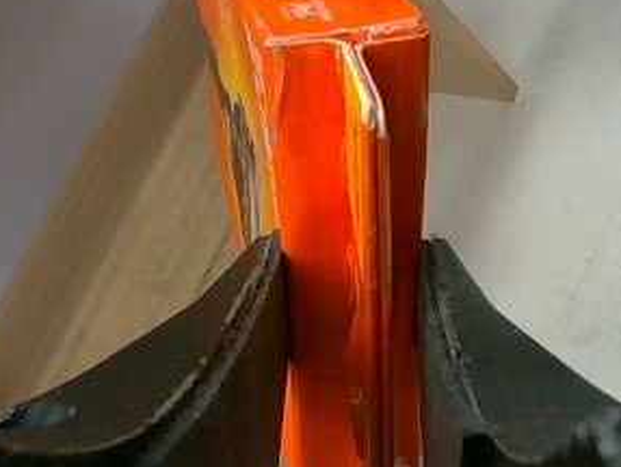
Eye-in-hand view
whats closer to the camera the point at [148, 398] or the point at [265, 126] point at [148, 398]
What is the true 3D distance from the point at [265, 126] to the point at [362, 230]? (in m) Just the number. 0.025
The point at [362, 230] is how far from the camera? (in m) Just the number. 0.122
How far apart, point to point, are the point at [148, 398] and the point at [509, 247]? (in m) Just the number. 0.586
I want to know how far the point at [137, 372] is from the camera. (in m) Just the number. 0.090
